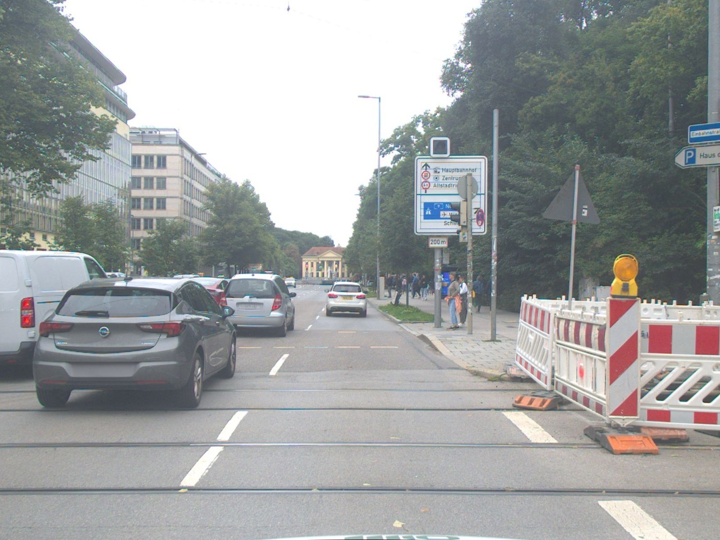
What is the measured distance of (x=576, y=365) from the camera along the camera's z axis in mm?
8162

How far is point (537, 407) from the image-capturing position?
8296 millimetres

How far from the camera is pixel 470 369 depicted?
38.0 ft

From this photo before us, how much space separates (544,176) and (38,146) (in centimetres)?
2110

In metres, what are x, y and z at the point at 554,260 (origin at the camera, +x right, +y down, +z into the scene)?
(7.31, -0.33, 27.29)

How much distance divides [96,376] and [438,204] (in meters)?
17.2

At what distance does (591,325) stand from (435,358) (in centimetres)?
576

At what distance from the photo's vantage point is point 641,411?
21.3 ft

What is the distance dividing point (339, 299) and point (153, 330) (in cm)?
2320

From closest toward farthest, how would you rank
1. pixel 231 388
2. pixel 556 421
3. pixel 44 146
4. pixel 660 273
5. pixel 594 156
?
pixel 556 421 < pixel 231 388 < pixel 660 273 < pixel 594 156 < pixel 44 146

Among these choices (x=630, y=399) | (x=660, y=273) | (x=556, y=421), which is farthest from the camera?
(x=660, y=273)

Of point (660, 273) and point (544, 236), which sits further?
point (544, 236)

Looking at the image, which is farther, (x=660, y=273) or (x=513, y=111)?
(x=513, y=111)

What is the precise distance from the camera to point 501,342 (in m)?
15.5

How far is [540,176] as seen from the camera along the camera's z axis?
98.6ft

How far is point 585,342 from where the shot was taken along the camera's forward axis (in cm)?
779

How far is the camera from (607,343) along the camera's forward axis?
7126 millimetres

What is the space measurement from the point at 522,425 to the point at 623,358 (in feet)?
4.22

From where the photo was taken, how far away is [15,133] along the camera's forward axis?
1105 inches

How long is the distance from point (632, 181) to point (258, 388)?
65.4 feet

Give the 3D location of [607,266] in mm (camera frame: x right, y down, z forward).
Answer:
(8673, -132, 25450)

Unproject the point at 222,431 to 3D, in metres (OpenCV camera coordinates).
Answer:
(-1.31, 1.47, 6.95)

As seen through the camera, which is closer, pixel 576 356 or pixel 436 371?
pixel 576 356
